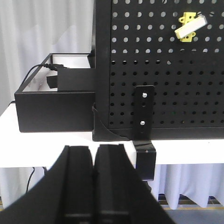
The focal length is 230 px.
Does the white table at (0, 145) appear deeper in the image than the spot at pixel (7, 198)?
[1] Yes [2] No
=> [2] No
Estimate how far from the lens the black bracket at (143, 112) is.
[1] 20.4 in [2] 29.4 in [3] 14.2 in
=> [3] 14.2 in
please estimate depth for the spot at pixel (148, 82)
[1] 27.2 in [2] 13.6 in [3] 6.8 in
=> [2] 13.6 in
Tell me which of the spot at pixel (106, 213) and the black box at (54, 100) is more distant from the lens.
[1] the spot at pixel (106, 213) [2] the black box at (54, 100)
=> [2] the black box at (54, 100)
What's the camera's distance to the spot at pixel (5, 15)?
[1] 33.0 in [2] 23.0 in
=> [1] 33.0 in
